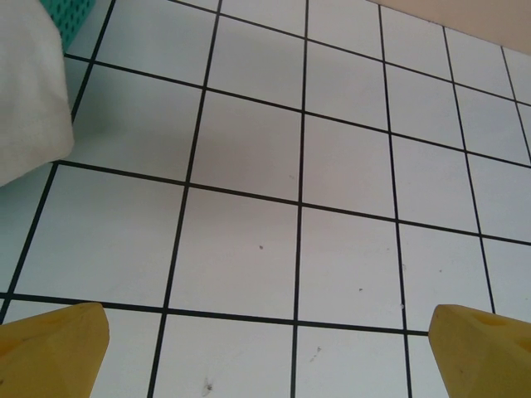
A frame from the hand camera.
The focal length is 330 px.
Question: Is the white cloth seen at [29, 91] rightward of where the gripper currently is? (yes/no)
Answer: no

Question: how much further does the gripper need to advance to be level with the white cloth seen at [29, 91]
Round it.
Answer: approx. 4 in

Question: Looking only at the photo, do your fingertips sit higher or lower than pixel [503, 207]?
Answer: lower

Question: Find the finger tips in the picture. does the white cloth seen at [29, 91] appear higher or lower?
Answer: higher

